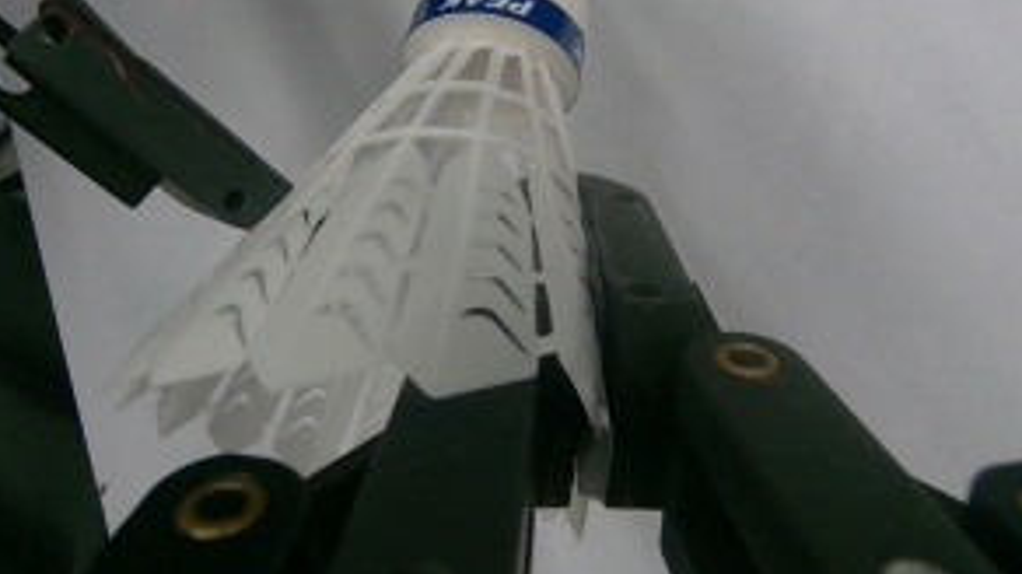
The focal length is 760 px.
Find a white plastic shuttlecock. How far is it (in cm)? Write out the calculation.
Position in the image: (407, 274)
Edge pixels: (317, 164), (601, 387)
Apparent size = √((601 - 317)² + (387 - 164)²) = 361 px
Real size ≈ 3.8 cm
Distance from the camera = focal length × real size / apparent size = 760 × 3.8 / 361 = 8.0 cm
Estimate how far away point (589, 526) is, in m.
0.146
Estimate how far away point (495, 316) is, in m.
0.073
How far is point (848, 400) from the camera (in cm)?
14.7
